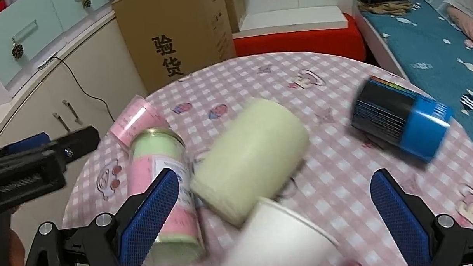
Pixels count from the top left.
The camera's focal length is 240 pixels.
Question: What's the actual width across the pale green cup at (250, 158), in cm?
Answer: 7.6

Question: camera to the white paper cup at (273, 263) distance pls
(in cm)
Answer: 12.9

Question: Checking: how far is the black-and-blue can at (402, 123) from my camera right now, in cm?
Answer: 21.3

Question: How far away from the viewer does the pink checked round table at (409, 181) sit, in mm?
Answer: 213

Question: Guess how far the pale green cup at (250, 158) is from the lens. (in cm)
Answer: 19.2

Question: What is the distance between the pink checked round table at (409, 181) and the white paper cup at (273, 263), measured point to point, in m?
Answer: 0.168

